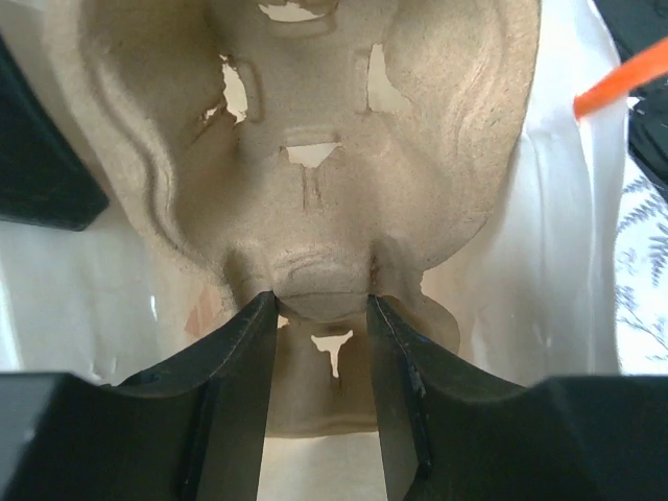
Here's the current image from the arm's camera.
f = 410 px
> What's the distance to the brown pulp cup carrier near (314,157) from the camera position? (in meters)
The estimated depth of the brown pulp cup carrier near (314,157) from the camera is 0.151 meters.
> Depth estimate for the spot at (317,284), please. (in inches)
Along the camera's viewing axis, the spot at (317,284) is 5.4 inches out.
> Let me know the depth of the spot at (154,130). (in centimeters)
Seen from the camera, the spot at (154,130) lies at a depth of 10.4 centimeters.
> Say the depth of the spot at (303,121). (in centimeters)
From the viewpoint of this photo, the spot at (303,121) is 14.6 centimeters away.
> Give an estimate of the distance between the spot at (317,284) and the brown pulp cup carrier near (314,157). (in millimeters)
The estimated distance from the brown pulp cup carrier near (314,157) to the spot at (317,284) is 48 millimeters.
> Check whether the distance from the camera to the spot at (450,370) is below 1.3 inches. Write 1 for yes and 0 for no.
0
